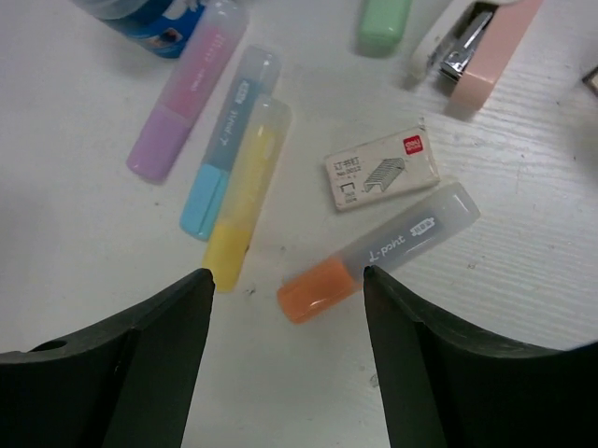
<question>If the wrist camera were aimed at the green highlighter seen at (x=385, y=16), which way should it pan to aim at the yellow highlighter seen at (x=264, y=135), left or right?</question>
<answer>left</answer>
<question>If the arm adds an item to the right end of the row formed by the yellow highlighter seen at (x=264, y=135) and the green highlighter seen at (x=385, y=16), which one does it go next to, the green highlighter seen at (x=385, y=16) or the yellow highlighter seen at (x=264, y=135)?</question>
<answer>the green highlighter</answer>
